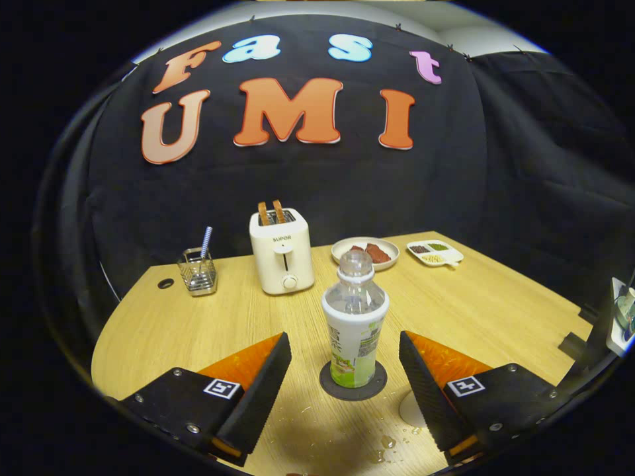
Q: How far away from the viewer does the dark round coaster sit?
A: Roughly 20.7 cm.
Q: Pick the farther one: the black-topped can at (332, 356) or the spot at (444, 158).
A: No black-topped can visible.
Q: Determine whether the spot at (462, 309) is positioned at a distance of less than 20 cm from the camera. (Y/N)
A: N.
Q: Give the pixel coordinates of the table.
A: (499, 311)
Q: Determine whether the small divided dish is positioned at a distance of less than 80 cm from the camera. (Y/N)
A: Y.
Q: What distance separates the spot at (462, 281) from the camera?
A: Roughly 43.9 cm.
